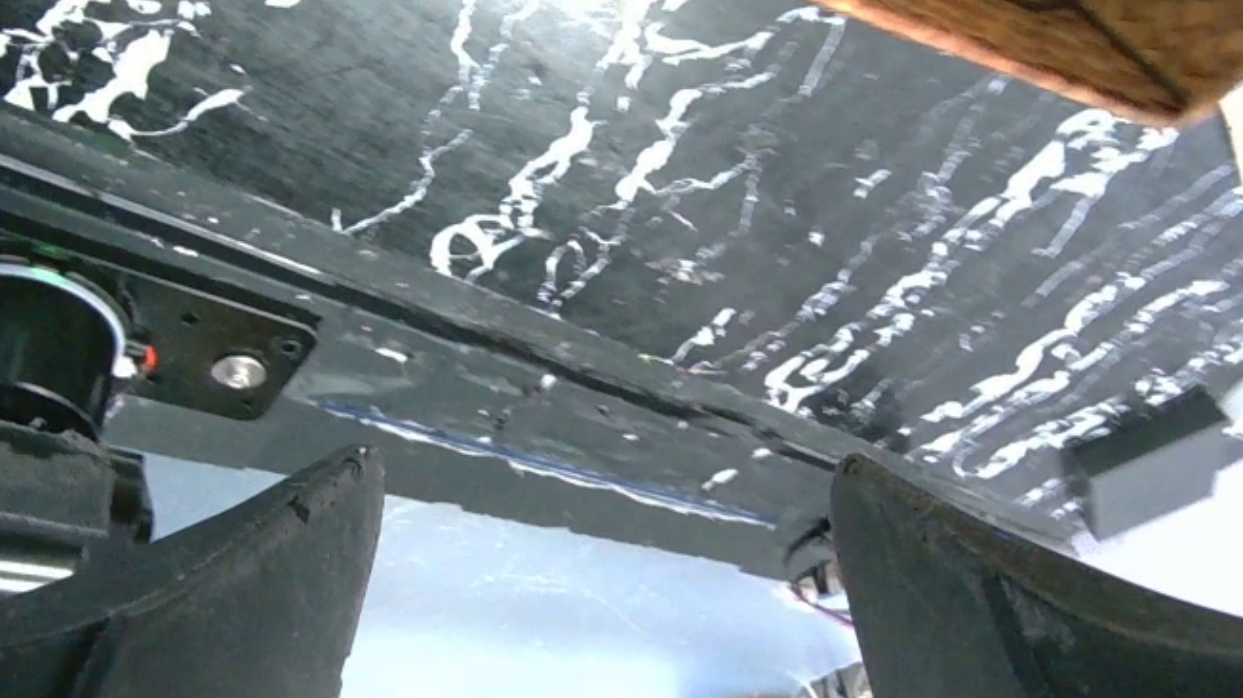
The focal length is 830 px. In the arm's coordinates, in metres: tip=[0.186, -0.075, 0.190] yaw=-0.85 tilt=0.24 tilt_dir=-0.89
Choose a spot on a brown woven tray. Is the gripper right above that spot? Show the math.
Brown woven tray: at (1143, 42)
Spot straight below the gripper: (474, 6)
Error right in the picture ≈ 0.209 m
Error up in the picture ≈ -0.011 m
Picture right, in the arm's axes = (cos(yaw), sin(yaw)) = (cos(-0.85), sin(-0.85)) = (0.660, -0.751)
Picture up, in the arm's axes = (-sin(yaw), cos(yaw)) = (0.751, 0.660)
Move = error right * picture right + error up * picture up = 0.209 * (0.660, -0.751) + (-0.011) * (0.751, 0.660) = (0.130, -0.164) m
New position = tip + move = (0.186, -0.075) + (0.130, -0.164) = (0.316, -0.239) m
Distance to move = sqrt(0.130^2 + (-0.164)^2) = 0.209 m
Lined up (within 0.02 m)? 0.209 >= 0.02, so no
